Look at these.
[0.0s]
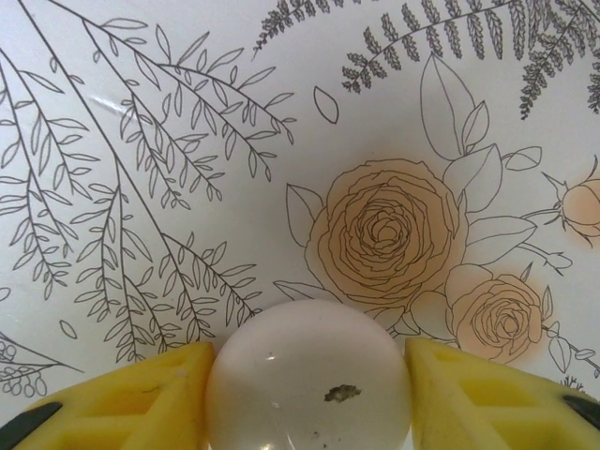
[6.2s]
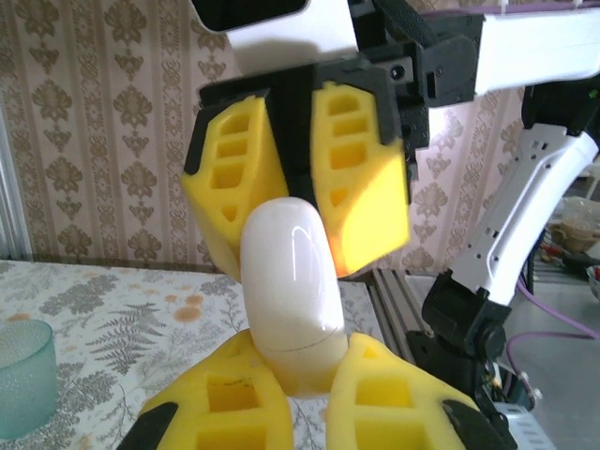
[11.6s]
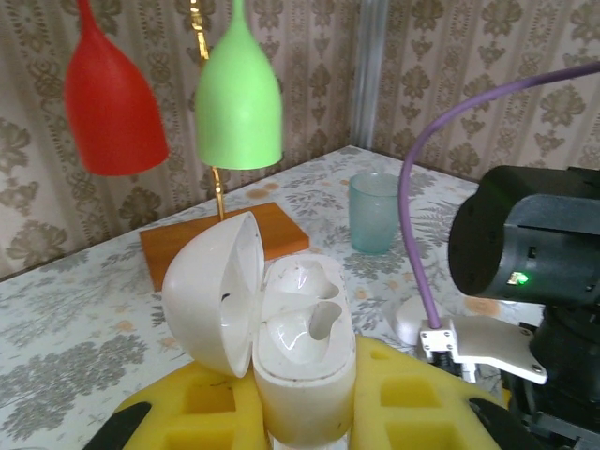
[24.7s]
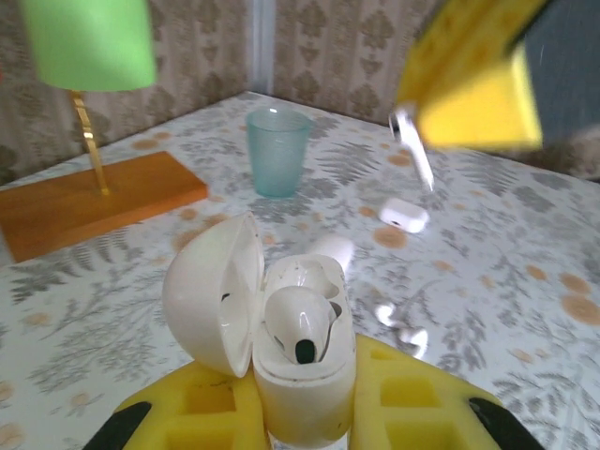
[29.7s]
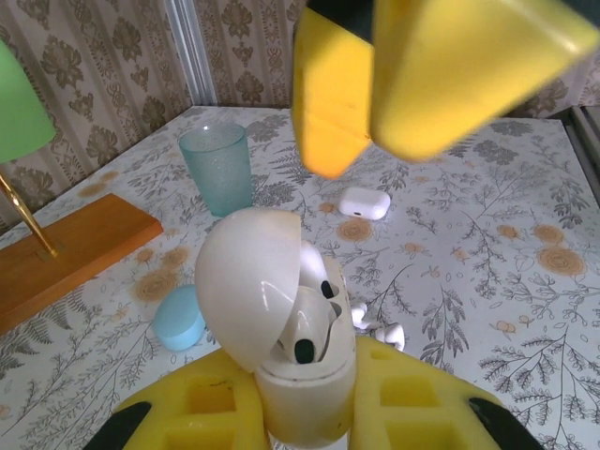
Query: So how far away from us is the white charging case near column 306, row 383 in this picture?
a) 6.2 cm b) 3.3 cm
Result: a)
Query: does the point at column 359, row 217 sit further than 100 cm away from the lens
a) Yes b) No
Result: b)
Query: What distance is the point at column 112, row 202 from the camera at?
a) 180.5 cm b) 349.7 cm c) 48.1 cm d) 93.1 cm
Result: c)
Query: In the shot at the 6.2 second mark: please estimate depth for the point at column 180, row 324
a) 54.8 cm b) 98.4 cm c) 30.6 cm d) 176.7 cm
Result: a)
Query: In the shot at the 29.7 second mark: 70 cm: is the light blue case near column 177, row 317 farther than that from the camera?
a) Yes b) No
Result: b)
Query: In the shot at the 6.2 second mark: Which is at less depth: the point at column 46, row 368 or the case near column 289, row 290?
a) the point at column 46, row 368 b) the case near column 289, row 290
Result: b)
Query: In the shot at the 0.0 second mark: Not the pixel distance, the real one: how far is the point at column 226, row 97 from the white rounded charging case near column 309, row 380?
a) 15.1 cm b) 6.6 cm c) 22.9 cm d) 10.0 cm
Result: b)
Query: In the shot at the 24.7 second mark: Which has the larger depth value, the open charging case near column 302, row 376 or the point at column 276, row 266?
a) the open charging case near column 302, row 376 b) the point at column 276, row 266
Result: b)
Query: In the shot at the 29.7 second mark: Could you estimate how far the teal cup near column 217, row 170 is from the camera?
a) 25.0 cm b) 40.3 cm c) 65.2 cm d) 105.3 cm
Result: b)
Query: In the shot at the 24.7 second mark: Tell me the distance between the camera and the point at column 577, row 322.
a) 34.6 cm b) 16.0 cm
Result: a)
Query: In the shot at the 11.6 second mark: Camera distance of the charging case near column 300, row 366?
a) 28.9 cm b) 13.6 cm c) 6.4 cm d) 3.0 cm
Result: c)
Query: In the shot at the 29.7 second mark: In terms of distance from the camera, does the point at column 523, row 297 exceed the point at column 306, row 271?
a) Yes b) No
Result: a)
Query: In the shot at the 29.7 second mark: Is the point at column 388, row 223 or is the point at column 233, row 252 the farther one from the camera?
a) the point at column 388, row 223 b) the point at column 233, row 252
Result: a)
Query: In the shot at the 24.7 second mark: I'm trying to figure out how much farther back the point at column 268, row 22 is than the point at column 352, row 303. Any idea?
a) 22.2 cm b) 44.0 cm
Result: b)
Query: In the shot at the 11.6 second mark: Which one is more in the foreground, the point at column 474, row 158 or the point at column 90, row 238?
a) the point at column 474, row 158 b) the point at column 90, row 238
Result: b)
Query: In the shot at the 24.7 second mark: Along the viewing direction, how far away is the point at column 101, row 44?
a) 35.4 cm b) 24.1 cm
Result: b)
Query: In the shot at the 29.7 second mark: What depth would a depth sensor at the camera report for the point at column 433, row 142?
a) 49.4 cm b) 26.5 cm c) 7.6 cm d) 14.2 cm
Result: c)
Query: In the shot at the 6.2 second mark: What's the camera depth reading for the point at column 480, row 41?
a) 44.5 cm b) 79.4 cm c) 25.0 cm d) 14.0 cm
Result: c)
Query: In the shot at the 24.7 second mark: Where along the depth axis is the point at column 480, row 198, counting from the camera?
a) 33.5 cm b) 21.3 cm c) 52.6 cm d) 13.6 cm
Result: c)
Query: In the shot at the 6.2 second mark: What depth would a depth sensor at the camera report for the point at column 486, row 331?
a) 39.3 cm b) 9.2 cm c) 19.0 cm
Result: a)
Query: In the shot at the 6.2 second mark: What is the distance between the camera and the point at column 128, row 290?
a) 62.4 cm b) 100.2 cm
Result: a)
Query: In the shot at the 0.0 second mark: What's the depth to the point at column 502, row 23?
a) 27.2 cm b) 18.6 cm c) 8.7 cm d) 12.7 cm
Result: c)
